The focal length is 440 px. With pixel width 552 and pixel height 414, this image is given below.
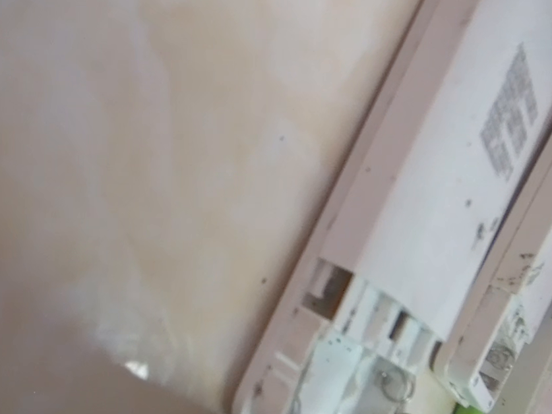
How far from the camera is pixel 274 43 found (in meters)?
0.072

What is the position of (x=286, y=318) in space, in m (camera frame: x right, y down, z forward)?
(0.002, 0.020, 0.085)

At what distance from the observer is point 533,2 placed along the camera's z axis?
100 mm

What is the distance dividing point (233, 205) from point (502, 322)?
0.139 m

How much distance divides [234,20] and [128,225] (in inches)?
1.24

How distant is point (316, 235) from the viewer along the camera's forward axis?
8.8 centimetres

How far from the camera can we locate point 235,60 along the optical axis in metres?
0.067

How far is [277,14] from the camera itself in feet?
0.231

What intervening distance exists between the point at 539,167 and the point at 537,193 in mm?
11

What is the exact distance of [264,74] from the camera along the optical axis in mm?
72

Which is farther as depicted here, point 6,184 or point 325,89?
point 325,89

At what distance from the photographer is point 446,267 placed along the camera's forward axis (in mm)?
100

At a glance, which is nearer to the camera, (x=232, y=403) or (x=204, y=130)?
(x=204, y=130)

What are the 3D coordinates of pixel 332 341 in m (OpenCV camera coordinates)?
(0.010, 0.025, 0.085)

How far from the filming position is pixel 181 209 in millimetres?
66

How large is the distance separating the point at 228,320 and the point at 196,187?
2.6 centimetres

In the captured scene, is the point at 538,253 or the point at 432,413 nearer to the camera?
the point at 538,253

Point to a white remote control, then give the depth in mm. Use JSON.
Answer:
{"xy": [444, 182], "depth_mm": 91}
